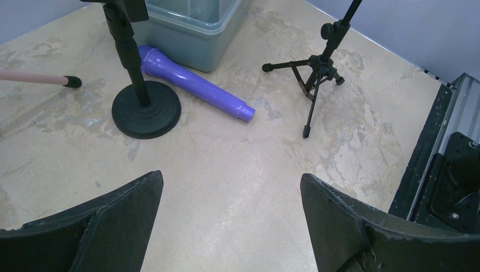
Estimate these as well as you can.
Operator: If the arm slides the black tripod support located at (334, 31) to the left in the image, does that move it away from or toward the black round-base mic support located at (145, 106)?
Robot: Toward
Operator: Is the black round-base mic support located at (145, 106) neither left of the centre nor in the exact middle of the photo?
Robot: No
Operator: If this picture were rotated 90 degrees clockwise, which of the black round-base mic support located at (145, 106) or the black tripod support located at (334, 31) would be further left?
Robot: The black round-base mic support
